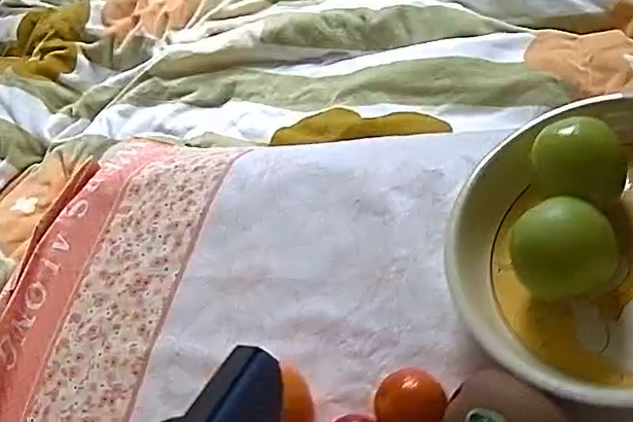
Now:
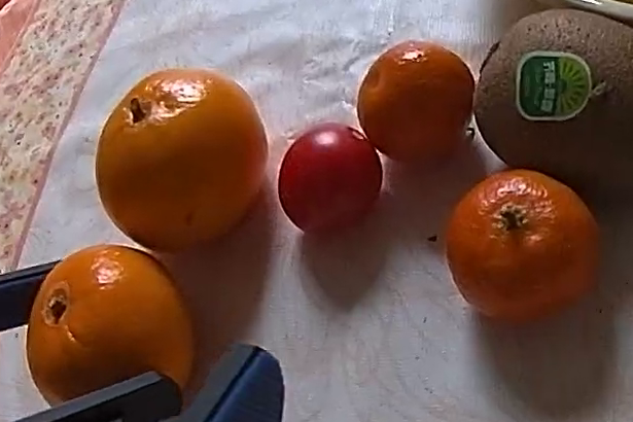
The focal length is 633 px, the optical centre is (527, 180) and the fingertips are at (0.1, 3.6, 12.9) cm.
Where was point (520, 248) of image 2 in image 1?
out of view
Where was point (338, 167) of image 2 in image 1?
out of view
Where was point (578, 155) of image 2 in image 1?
out of view
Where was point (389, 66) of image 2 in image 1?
[393, 387]
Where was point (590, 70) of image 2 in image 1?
out of view
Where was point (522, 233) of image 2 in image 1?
out of view
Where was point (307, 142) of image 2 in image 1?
out of view
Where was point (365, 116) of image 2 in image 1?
[377, 413]
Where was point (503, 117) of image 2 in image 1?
out of view
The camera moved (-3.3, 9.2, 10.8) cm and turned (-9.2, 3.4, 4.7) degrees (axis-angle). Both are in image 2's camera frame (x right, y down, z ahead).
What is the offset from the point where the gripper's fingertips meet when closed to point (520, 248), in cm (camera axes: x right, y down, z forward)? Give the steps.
Same point in image 1: out of view, so can't triangulate
Depth by eye ~ 14.5 cm
Right of the camera = (x - centre x) * depth / focal length = (520 - 527) * 14.5 / 633 = -0.2 cm
Down from the camera = (y - centre y) * depth / focal length = (248 - 180) * 14.5 / 633 = 1.6 cm
Offset = (right, down, depth) - fingertips = (-0.2, 1.6, 14.5) - (0.1, 3.6, 12.9) = (-0.3, -2.0, 1.6) cm
Is that point where the fingertips would close? no
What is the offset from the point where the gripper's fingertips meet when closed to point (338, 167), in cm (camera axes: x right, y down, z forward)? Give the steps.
Same point in image 1: out of view, so can't triangulate
Depth by eye ~ 17.4 cm
Right of the camera ~ -5.4 cm
Down from the camera ~ -0.4 cm
Offset = (right, down, depth) - fingertips = (-5.4, -0.4, 17.4) - (0.1, 3.6, 12.9) = (-5.5, -4.0, 4.5) cm
Is that point where the fingertips would close? no
